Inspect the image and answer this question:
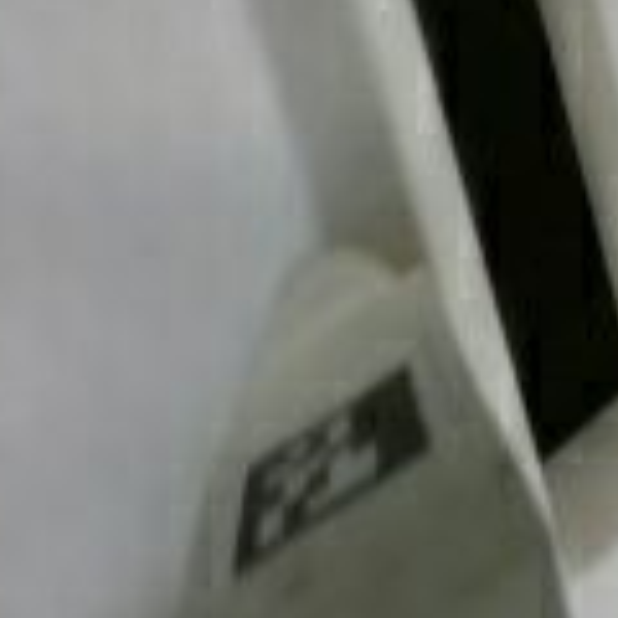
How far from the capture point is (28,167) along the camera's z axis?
0.486 ft

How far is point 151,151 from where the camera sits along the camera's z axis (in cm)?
14.8

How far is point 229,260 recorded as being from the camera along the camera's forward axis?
150mm

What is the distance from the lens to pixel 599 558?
0.13 meters

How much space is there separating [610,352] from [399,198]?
4.5 cm

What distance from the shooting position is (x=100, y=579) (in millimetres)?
156

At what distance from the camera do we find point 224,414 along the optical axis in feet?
0.50

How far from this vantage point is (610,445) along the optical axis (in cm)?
14.7

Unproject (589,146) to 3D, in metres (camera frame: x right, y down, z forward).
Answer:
(0.049, -0.016, 0.142)

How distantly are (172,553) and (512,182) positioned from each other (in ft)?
0.25

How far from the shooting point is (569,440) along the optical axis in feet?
0.51

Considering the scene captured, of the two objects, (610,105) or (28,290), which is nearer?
(610,105)

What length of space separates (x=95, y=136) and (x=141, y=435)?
0.104 feet

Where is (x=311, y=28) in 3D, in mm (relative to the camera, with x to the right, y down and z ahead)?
(1, -28, 145)

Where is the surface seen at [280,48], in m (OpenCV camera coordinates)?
(-0.005, -0.026, 0.146)

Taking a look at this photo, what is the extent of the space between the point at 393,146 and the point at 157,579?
64 mm

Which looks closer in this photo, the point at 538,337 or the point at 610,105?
the point at 610,105

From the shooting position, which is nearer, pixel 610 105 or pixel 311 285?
pixel 610 105

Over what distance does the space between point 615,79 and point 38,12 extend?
0.316 feet

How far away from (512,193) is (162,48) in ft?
0.21

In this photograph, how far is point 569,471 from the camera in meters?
0.15
